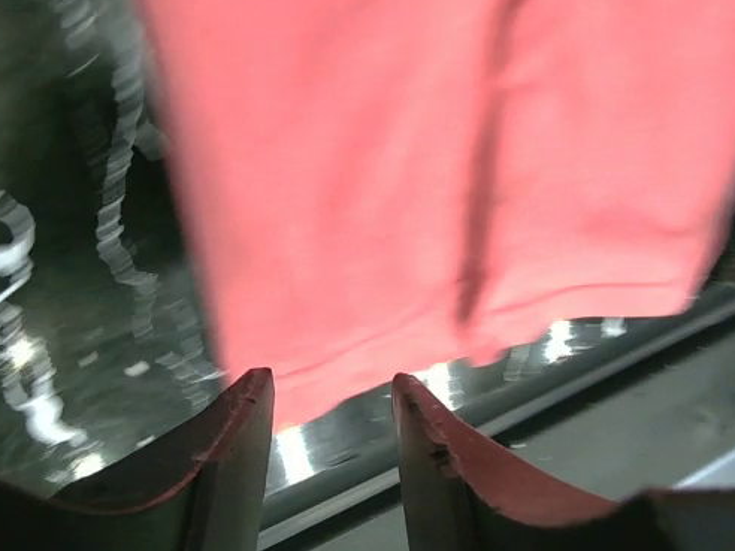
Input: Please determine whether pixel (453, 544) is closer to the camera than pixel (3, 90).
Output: Yes.
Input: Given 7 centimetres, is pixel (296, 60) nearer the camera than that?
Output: No.
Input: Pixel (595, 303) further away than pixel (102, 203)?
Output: Yes.
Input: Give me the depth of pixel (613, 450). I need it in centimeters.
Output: Around 34.1 centimetres.
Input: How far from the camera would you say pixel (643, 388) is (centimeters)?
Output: Around 32.9 centimetres.
